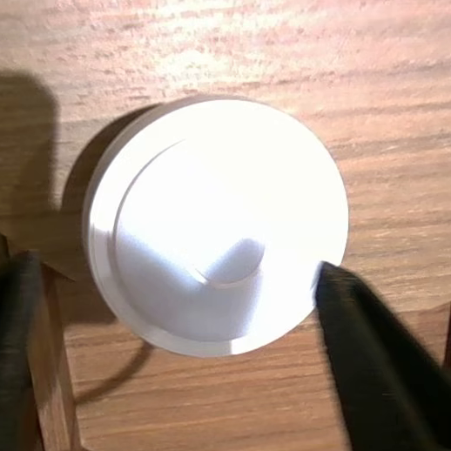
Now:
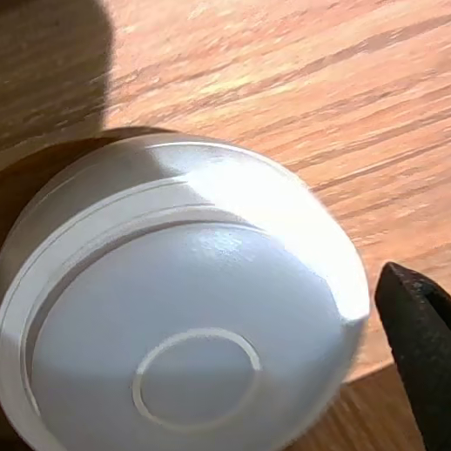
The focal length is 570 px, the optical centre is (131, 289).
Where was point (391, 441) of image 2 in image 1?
out of view
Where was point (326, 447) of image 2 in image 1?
out of view
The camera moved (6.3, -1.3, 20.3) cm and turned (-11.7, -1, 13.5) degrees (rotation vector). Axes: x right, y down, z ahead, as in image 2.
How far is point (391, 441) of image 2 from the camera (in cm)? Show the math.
In image 1: out of view, so can't triangulate
Estimated depth ≈ 17.1 cm
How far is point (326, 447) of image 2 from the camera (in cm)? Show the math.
In image 1: out of view, so can't triangulate
Estimated depth ≈ 17.5 cm
